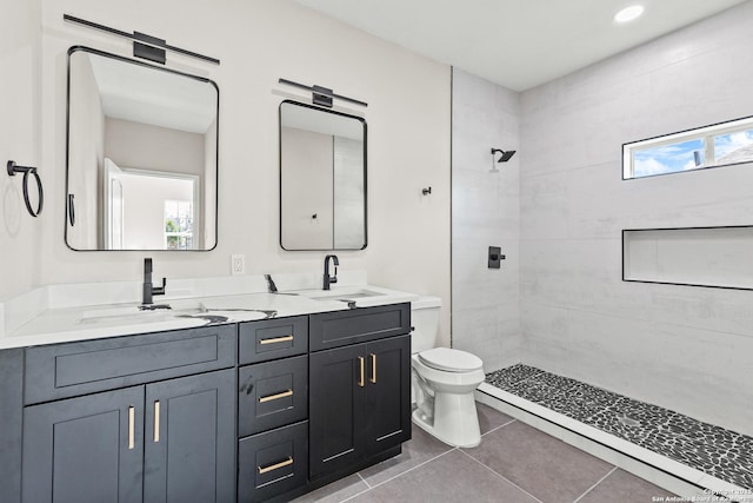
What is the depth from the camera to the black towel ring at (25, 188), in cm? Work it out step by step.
Opposite edges: (9, 160), (39, 215)
Physical size across the line of sight ≈ 22.2 cm
Size in pixels = √((39 - 9)² + (215 - 160)²) = 63 px
Focal length ≈ 360 px
Depth = focal length × physical size / size in pixels = 360 × 22.2 / 63 = 126.9 cm
